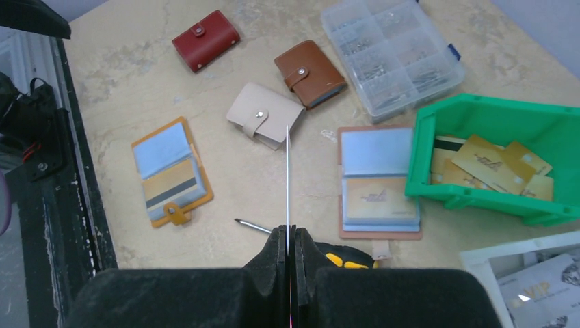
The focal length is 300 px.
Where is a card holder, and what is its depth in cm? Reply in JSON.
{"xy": [262, 111], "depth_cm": 44.8}
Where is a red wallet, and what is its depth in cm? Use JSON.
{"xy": [210, 37], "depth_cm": 52.0}
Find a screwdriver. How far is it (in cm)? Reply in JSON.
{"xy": [347, 257], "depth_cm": 35.8}
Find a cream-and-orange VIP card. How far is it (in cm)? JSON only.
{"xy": [488, 162], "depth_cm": 37.9}
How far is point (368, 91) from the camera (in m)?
0.413
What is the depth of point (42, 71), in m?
0.604
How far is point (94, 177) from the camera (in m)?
0.503
